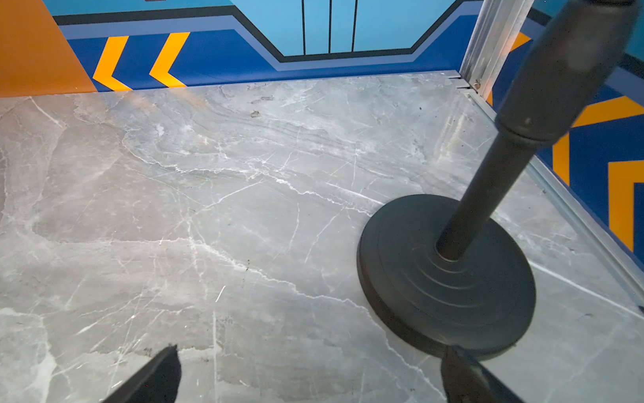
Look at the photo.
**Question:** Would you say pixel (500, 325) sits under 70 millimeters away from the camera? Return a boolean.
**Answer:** False

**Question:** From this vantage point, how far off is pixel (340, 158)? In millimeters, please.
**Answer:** 276 millimeters.

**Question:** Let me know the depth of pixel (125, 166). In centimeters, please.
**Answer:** 26.8 centimeters.

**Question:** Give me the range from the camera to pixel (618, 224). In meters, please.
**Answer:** 0.271 meters.

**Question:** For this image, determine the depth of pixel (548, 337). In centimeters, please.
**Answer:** 17.0 centimeters.

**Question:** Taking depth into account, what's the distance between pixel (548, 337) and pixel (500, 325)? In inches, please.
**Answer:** 1.5 inches.

